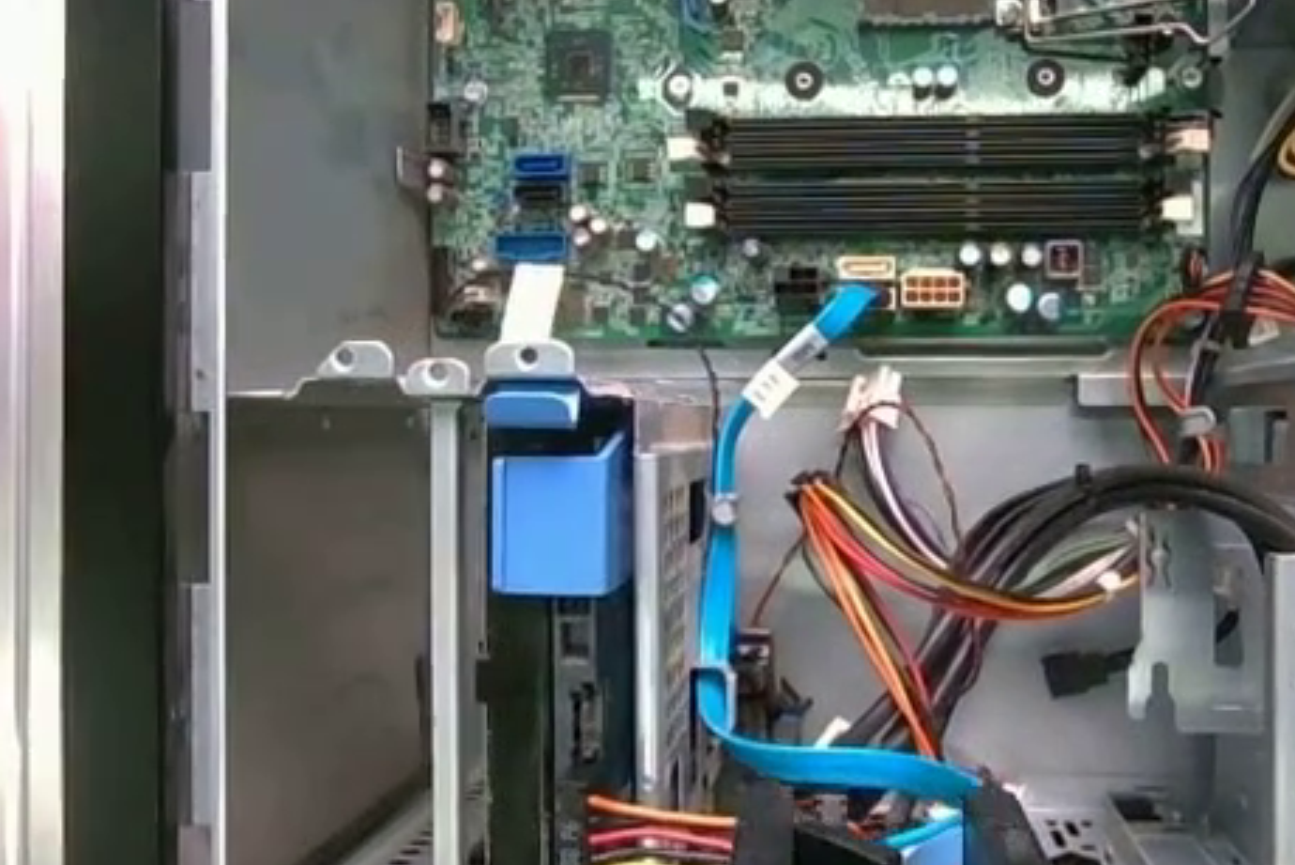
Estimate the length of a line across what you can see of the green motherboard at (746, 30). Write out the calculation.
Actual size ≈ 23.3 cm
Opposite edges: (434, 30), (1197, 30)
Size in pixels = 1197 - 434 = 763 px
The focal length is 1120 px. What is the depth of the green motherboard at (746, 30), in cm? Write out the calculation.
Distance = focal length × actual size / size in pixels = 1120 × 23.3 / 763 = 34.2 cm
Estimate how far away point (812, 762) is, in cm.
24.9
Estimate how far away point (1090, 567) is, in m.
0.333
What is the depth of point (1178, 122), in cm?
32.8
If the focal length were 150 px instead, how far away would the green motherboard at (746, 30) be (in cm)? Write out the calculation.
Distance = focal length × actual size / size in pixels = 150 × 23.3 / 763 = 4.6 cm
